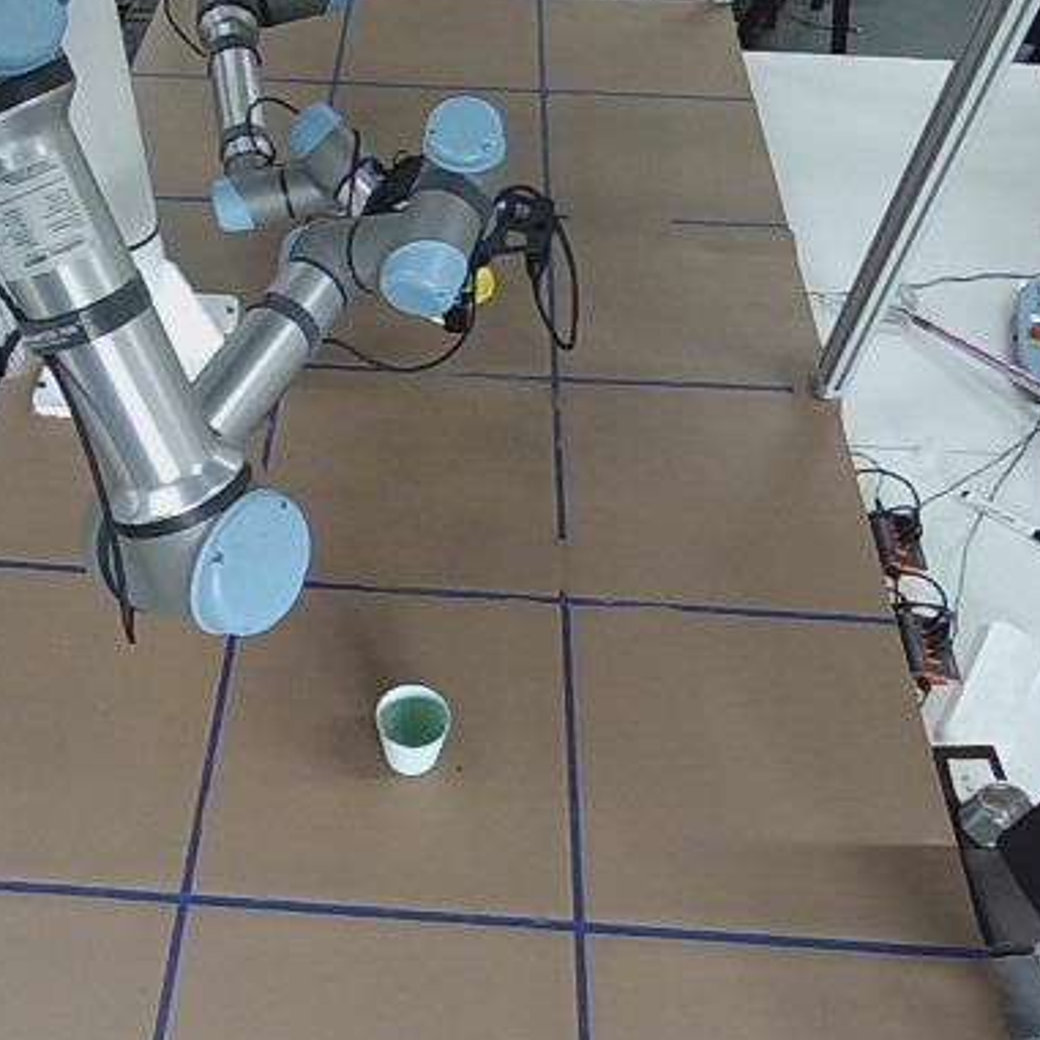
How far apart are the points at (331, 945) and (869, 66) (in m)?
2.22
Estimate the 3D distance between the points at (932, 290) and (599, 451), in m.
0.82
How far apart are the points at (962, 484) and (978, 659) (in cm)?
32.4
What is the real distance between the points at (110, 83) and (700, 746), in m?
0.98
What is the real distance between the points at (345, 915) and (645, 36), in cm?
190.7
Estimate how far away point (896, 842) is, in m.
1.06
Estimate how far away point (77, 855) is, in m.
1.05
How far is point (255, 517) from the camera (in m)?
0.76
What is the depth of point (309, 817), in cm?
107.1
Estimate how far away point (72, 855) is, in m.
1.05
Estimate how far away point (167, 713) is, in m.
1.15
